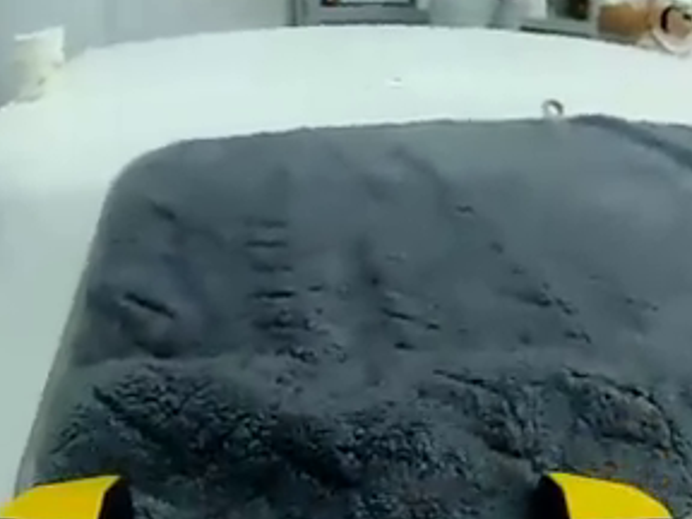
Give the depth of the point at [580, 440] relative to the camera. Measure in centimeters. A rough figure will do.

13 centimeters

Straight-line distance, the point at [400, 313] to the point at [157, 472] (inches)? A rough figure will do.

4 inches

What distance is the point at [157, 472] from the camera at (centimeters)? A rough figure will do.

12 centimeters

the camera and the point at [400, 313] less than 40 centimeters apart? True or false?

True

